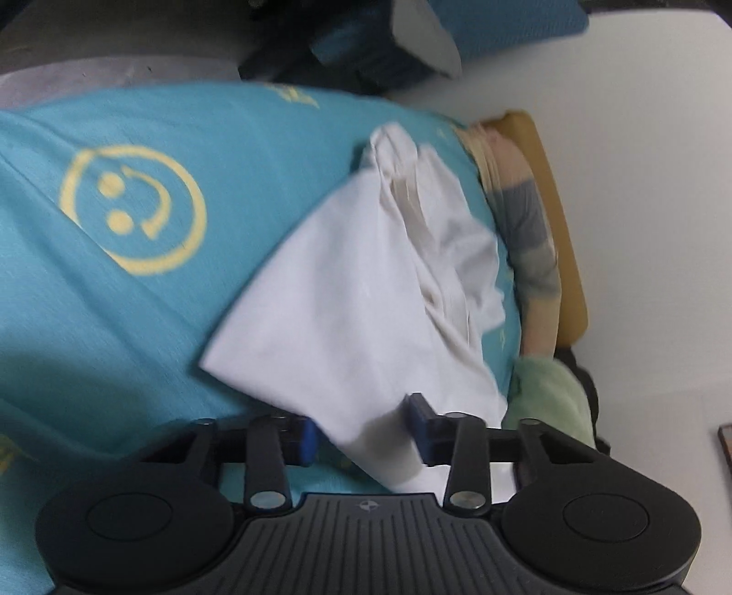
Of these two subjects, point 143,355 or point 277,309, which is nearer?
point 143,355

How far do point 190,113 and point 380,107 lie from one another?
295 mm

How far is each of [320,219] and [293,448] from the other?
0.138 meters

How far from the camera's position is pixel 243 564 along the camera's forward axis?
4.2 cm

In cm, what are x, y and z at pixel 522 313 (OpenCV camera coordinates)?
(38.3, -1.3, 79.8)

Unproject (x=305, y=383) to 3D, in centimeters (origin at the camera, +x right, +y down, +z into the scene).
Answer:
(-2.8, 2.8, 14.6)

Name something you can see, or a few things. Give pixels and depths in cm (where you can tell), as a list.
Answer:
- teal bedspread (137,319): 11.8 cm
- striped pillow (530,238): 73.4 cm
- white garment (366,292): 17.6 cm
- wooden headboard (562,256)

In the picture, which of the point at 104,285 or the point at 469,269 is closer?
the point at 104,285

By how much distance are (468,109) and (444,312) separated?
111.0 cm

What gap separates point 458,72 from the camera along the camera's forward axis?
78.5 cm

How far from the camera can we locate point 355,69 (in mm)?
737

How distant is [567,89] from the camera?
82.6cm

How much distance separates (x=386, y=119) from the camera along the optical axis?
1.227ft

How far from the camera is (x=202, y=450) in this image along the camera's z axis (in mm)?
77

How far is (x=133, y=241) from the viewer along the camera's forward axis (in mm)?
121

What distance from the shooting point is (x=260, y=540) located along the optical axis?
4.8 centimetres

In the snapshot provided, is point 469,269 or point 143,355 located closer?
point 143,355

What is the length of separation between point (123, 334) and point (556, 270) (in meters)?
0.902
